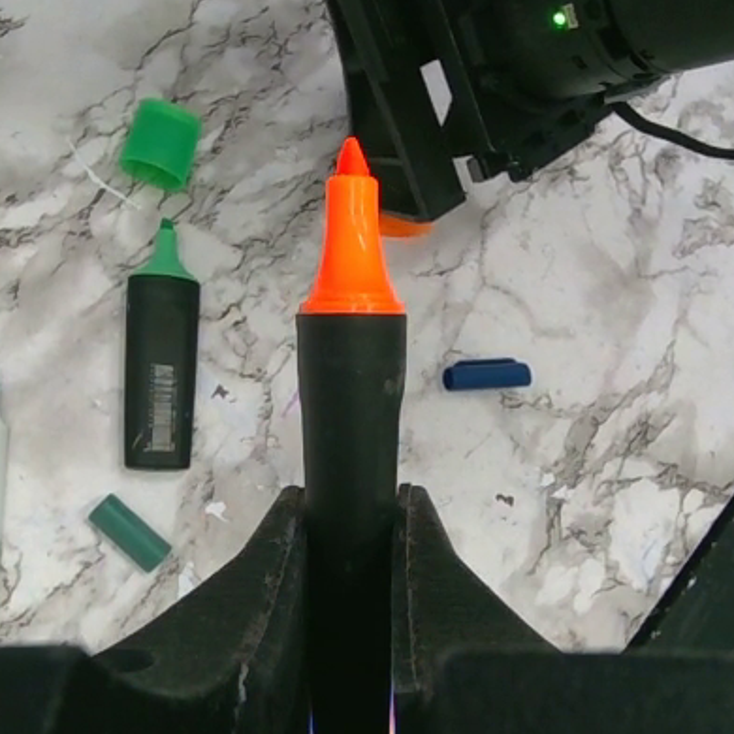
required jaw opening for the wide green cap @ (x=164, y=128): 2.7 cm.
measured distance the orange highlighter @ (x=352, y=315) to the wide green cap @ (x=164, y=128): 24.7 cm.
